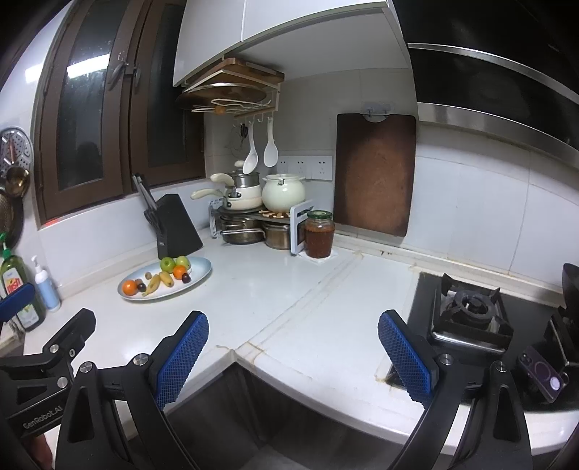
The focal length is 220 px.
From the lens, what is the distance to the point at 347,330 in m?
0.43

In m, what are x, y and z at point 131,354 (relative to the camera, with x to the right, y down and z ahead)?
(-0.326, 0.214, 0.324)

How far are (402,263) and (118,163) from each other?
1.05 m

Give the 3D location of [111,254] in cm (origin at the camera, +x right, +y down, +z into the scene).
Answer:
(-64.7, 2.1, 60.1)

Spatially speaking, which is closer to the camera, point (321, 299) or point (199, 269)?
point (321, 299)

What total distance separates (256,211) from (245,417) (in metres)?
0.70

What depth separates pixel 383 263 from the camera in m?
0.71

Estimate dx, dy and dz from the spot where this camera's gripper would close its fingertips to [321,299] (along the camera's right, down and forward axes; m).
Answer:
(0.069, 0.089, 0.402)

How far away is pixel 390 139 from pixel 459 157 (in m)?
0.23

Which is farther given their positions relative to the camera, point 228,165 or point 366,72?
point 228,165

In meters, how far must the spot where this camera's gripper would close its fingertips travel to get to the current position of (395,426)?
0.28

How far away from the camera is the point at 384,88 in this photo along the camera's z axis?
21.32 inches

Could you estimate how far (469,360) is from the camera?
0.941 feet

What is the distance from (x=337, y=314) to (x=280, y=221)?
1.228 ft

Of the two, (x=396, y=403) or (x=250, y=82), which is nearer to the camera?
(x=396, y=403)

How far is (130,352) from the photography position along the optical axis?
1.081ft

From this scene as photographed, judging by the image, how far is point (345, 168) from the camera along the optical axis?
2.312 ft

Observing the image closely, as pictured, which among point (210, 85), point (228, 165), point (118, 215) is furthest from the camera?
point (228, 165)

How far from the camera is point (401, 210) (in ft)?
2.10

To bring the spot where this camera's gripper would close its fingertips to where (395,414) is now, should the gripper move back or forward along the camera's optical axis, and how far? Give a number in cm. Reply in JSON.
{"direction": "forward", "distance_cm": 10.9}

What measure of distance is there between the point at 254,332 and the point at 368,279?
359 mm

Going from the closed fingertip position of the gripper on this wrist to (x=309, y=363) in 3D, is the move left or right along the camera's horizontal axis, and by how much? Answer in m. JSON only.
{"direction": "right", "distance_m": 0.028}

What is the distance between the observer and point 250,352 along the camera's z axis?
375mm

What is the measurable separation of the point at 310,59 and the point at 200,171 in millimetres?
670

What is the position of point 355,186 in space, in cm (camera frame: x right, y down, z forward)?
(21.0, -20.6, 70.5)

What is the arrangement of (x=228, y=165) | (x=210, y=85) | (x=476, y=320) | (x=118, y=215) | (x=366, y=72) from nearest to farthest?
(x=476, y=320), (x=210, y=85), (x=366, y=72), (x=118, y=215), (x=228, y=165)

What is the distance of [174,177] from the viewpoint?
817 mm
